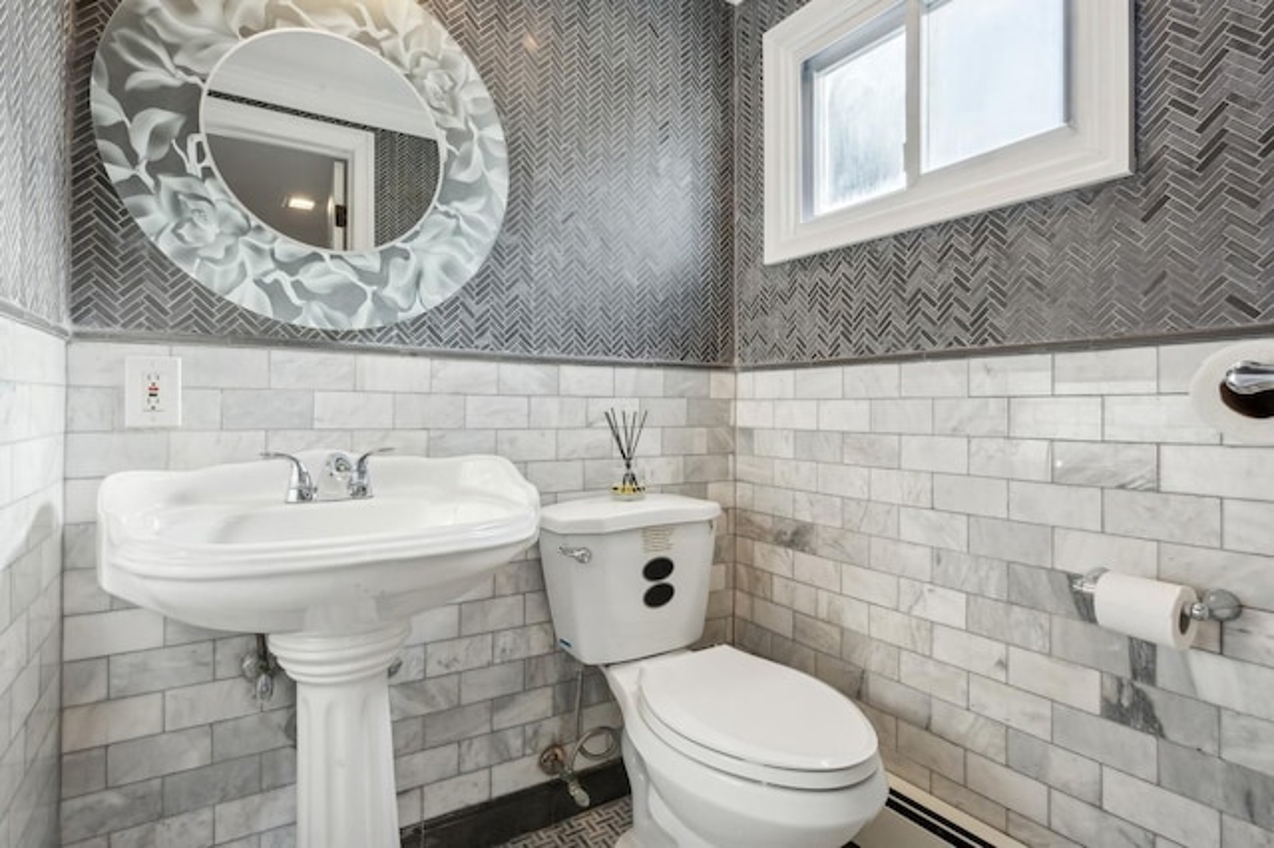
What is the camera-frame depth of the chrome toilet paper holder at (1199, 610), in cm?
108.1
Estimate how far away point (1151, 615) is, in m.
1.090
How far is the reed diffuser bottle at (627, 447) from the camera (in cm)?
188.6
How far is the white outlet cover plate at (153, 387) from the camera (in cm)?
129.3
